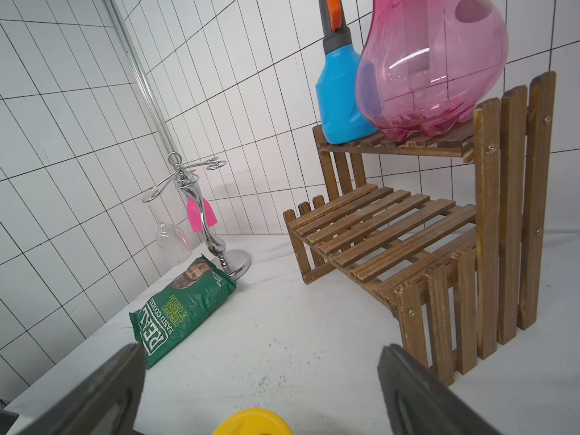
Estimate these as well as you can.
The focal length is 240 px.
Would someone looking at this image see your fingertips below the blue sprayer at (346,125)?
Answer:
yes
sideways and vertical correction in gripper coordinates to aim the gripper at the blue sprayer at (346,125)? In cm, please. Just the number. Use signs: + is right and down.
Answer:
(+12.9, -3.8)
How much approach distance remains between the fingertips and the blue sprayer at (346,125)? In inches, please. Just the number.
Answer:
13.4
